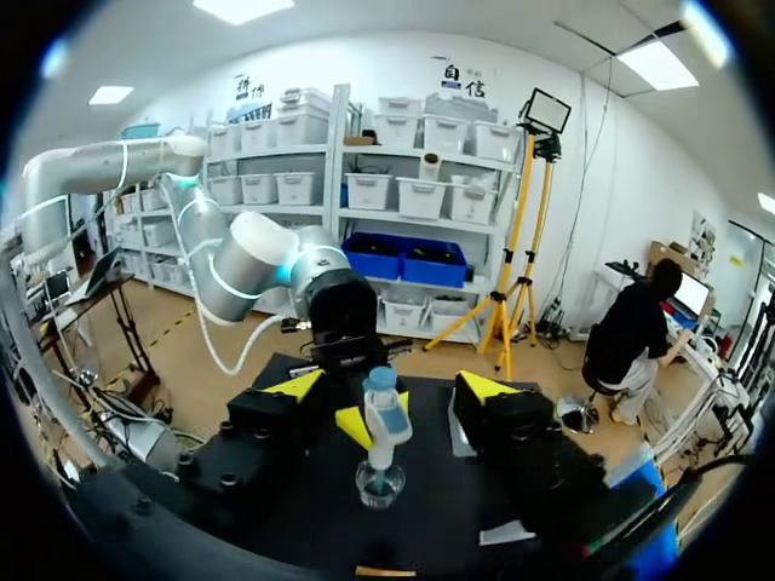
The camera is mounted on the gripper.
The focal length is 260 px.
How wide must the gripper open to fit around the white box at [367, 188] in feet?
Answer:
0.8ft.
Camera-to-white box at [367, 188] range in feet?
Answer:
5.0ft.
